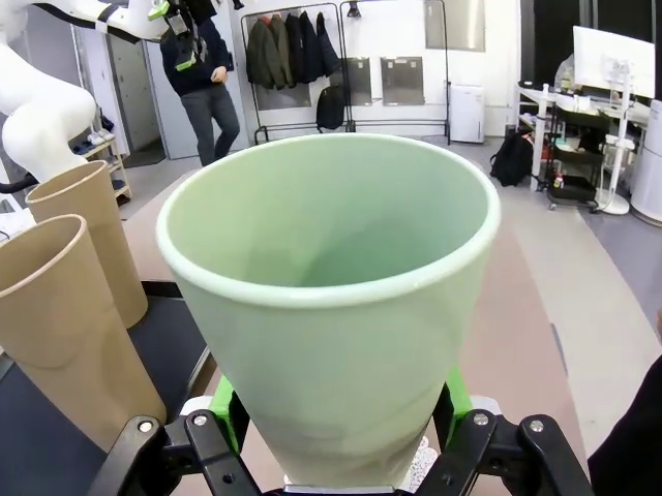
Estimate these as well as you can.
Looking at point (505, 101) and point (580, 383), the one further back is point (505, 101).
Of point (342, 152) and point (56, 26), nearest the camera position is point (342, 152).
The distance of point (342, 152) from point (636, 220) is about 288.8 centimeters.
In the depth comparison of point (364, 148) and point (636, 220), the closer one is point (364, 148).
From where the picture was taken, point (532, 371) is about 25.4 centimeters away.
